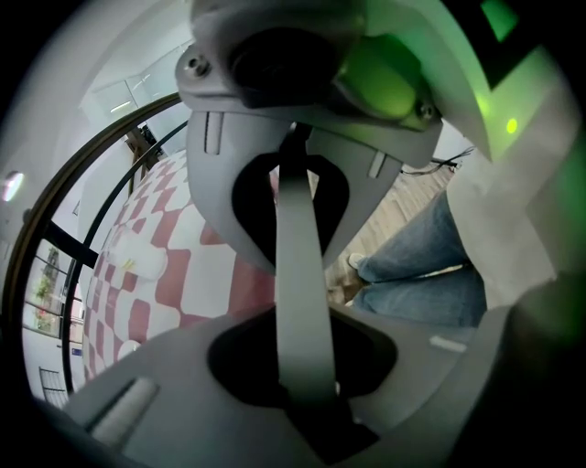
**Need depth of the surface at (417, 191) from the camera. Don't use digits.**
one hundred sixteen centimetres

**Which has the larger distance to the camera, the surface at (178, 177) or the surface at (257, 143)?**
the surface at (178, 177)

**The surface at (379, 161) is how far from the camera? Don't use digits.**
six centimetres

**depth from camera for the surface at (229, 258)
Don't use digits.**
sixteen centimetres

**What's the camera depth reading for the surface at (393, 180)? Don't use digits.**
seven centimetres

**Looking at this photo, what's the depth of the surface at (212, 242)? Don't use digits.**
eighteen centimetres

